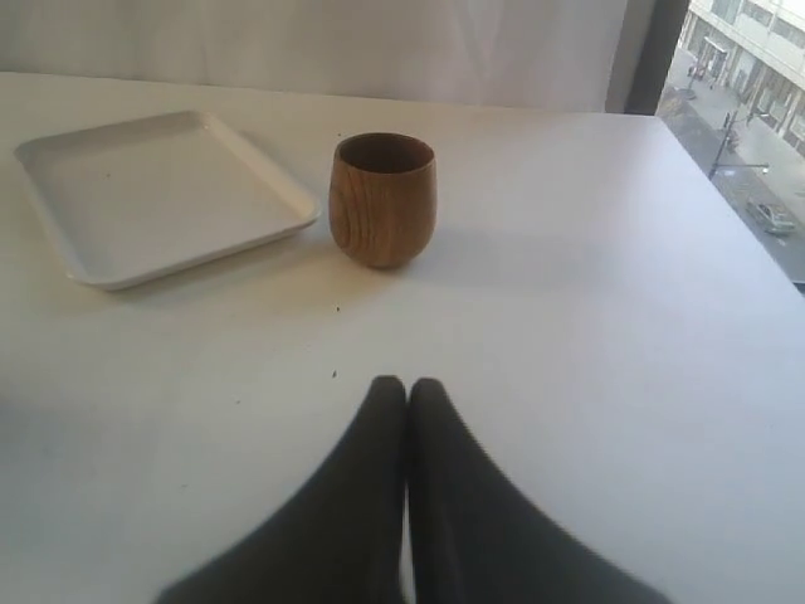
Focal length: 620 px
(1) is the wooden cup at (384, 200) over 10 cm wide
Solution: no
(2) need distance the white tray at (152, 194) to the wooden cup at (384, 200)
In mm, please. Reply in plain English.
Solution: Straight-line distance, the white tray at (152, 194) to the wooden cup at (384, 200): 217 mm.
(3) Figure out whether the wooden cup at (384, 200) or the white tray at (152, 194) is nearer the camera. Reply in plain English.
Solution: Of the wooden cup at (384, 200) and the white tray at (152, 194), the one nearer the lens is the wooden cup.
